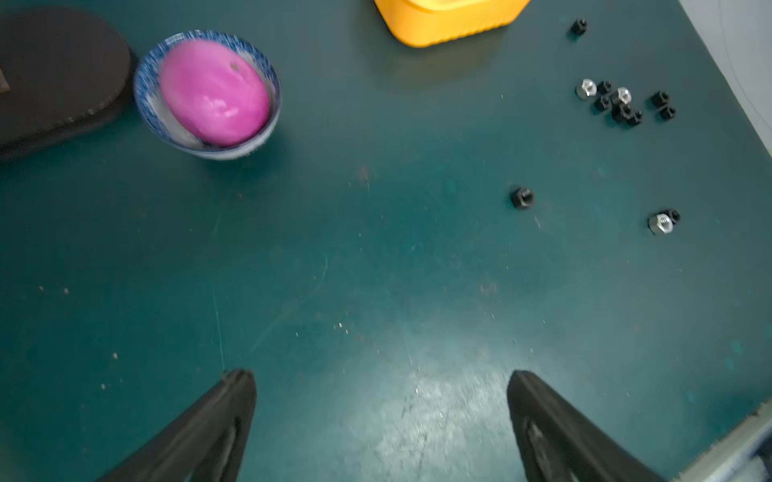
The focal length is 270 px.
1. Viewed from the camera, which direction does the black nut at column 524, row 198 move if it trades places with the pink ball: left or right?
left
2. If the camera's view of one object were obstructed by the other after lining them up, which would be getting obstructed, the black nut at column 524, row 198 or the pink ball?
the black nut
3. If the pink ball were pushed straight toward the black nut at column 524, row 198, which way would it move from the camera's view, right or left?
right
4. A robot ignoring depth compares the image sizes of the pink ball and the black nut at column 524, row 198. Would it overestimate or underestimate the true size of the pink ball relative to the black nut at column 524, row 198?
overestimate
5. For a narrow frame that holds only half the photo, right or left, which half should go in so the part of the small bowl at column 159, row 119 is excluded?
right
6. Treating the picture as a map oriented with south at the top, which is further south: the black nut at column 524, row 198 or the pink ball?
the pink ball
